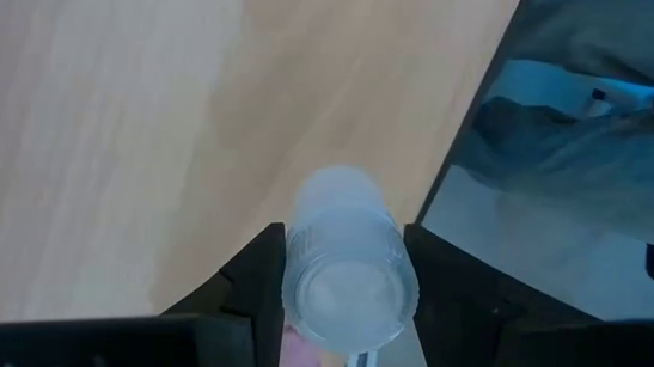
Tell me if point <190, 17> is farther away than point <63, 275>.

No

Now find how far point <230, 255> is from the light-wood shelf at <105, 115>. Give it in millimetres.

Roughly 79 mm

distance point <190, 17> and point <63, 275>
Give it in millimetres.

Roughly 126 mm

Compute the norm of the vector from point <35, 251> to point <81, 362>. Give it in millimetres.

Roughly 166 mm

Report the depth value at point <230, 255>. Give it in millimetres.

Roughly 175 mm

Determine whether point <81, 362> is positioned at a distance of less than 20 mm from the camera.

No

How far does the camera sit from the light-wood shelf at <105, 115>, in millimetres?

Roughly 150 mm

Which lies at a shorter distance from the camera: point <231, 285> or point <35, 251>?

Point <231, 285>

